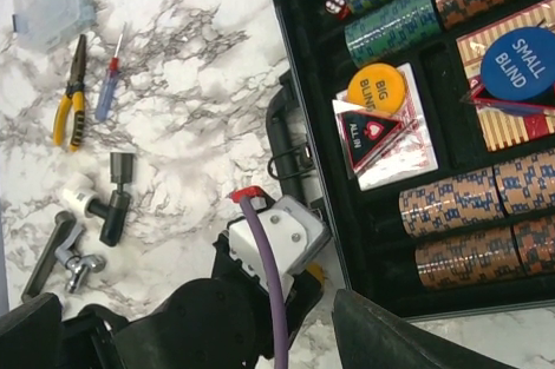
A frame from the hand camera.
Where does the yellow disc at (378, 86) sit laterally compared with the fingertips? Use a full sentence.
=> Compared with the fingertips, the yellow disc at (378, 86) sits off to the side by 14.4 cm to the right.
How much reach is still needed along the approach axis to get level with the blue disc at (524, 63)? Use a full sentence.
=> The fingertips would come level with the blue disc at (524, 63) after a forward move of 21.0 cm.
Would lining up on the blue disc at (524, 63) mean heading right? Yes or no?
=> Yes
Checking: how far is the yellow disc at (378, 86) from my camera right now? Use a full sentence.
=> The yellow disc at (378, 86) has a depth from the camera of 38.4 cm.
